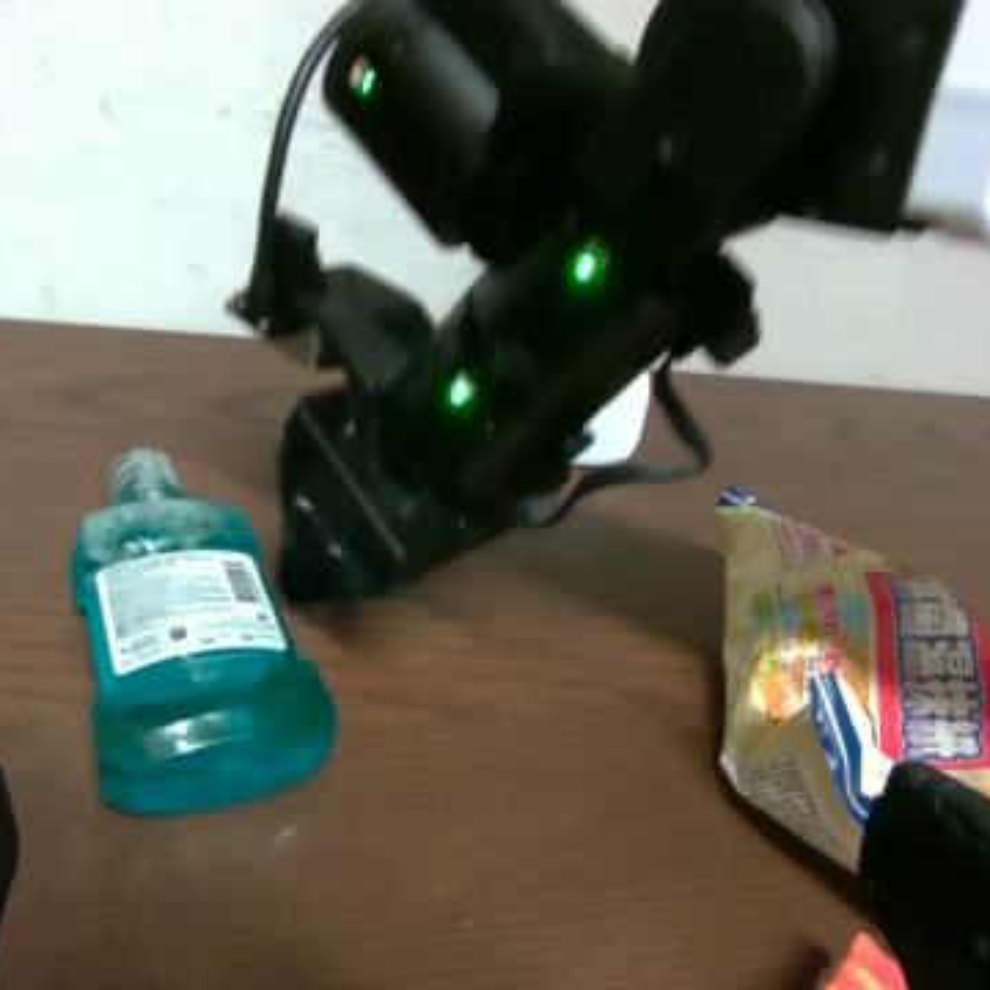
What is the separation between the fingertips and the snack bag at (809, 738) (mm)? -> 234
Quick one: fingertip distance to the bottle at (213, 710) (mm)? -> 191
